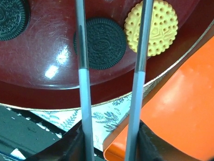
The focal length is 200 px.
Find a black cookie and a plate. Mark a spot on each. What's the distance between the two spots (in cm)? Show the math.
Black cookie: pixel (100, 42), depth ≈ 17.1 cm
Plate: pixel (44, 77), depth ≈ 19.4 cm
Gap across the image ≈ 6.2 cm
Depth gap = 19.4 - 17.1 = 2.3 cm
Straight-line distance = √(gap across the image² + depth gap²) = √(6.2² + 2.3²) = 6.6 cm
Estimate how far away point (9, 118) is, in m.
0.22
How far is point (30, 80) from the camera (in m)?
0.19
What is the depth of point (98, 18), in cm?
16.5
